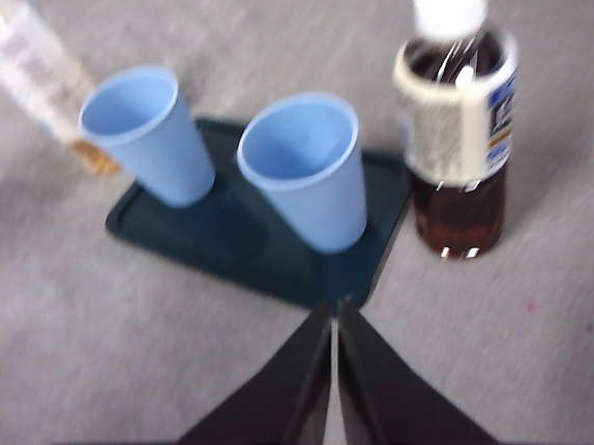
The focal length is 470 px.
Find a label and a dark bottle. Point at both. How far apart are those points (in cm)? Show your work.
Label: at (458, 127), depth ≈ 22.9 cm
Dark bottle: at (453, 76), depth ≈ 21.4 cm
Gap in the image plane ≈ 2.2 cm
Depth gap = 22.9 − 21.4 = 1.5 cm
Distance = √(gap in the image plane² + depth gap²) = √(2.2² + 1.5²) = 2.7 cm
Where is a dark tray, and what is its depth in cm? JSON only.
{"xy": [231, 236], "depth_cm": 40.9}
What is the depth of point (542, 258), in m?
0.343
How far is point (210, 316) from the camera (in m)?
0.373
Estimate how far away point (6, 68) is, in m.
0.369
